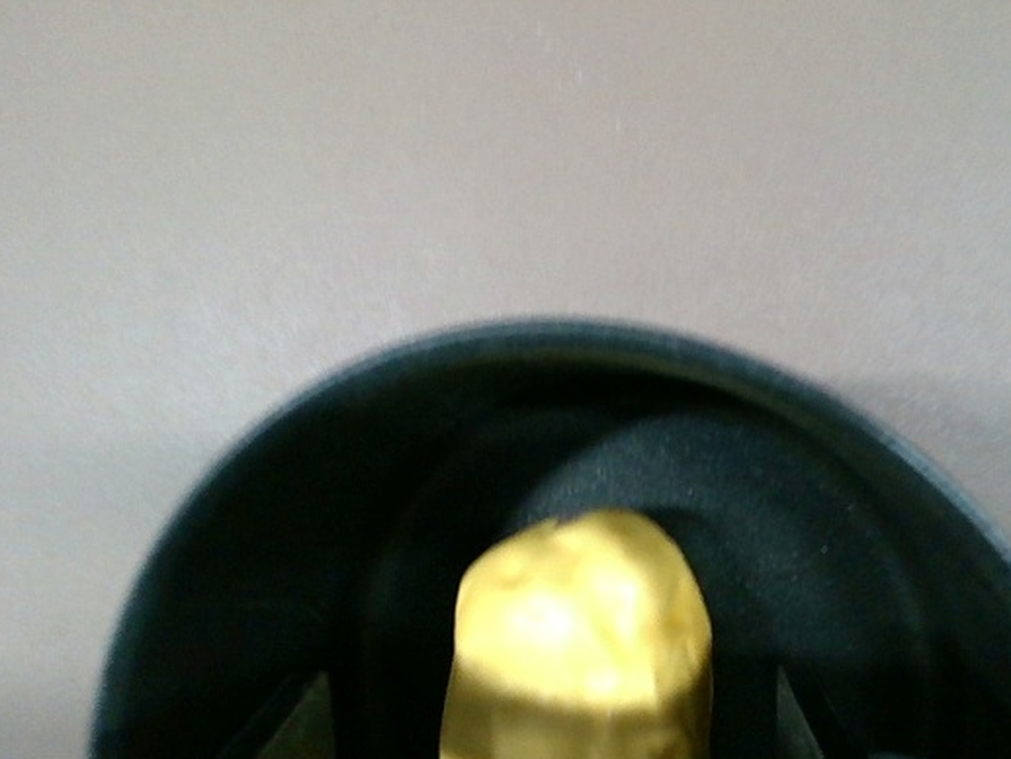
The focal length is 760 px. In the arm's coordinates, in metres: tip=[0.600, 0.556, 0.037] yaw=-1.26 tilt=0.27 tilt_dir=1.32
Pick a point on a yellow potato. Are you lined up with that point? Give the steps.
Yellow potato: at (581, 677)
Where the gripper would land: (555, 681)
Offset right in the picture ~ 0.008 m
Offset up in the picture ~ 0.004 m
Picture right, in the arm's axes = (cos(yaw), sin(yaw)) = (cos(-1.26), sin(-1.26)) = (0.306, -0.952)
Picture up, in the arm's axes = (-sin(yaw), cos(yaw)) = (0.952, 0.306)
Move = offset right * picture right + offset up * picture up = 0.008 * (0.306, -0.952) + 0.004 * (0.952, 0.306) = (0.006, -0.006) m
Target = tip + move = (0.600, 0.556) + (0.006, -0.006) = (0.606, 0.550) m
Length of the move = sqrt(0.006**2 + (-0.006)**2) = 0.008 m
Lined up (within 0.02 m)? 0.008 < 0.02, so yes
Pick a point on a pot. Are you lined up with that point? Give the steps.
Pot: at (562, 355)
Where the gripper would land: (555, 681)
Offset right in the picture ~ 0.005 m
Offset up in the picture ~ 0.070 m
Picture right, in the arm's axes = (cos(yaw), sin(yaw)) = (cos(-1.26), sin(-1.26)) = (0.306, -0.952)
Picture up, in the arm's axes = (-sin(yaw), cos(yaw)) = (0.952, 0.306)
Move = offset right * picture right + offset up * picture up = 0.005 * (0.306, -0.952) + 0.070 * (0.952, 0.306) = (0.068, 0.017) m
Target = tip + move = (0.600, 0.556) + (0.068, 0.017) = (0.668, 0.573) m
Length of the move = sqrt(0.068**2 + 0.017**2) = 0.070 m
Lined up (within 0.02 m)? 0.070 >= 0.02, so no
